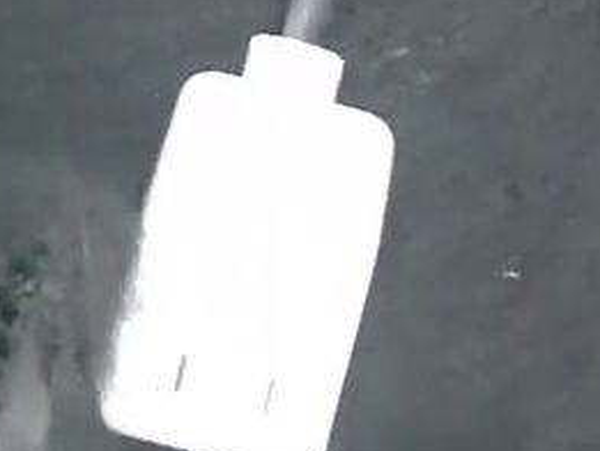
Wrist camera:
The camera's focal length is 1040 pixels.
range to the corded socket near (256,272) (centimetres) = 13.7
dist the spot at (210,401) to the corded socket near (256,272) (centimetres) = 1.8
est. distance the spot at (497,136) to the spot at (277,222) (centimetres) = 4.1
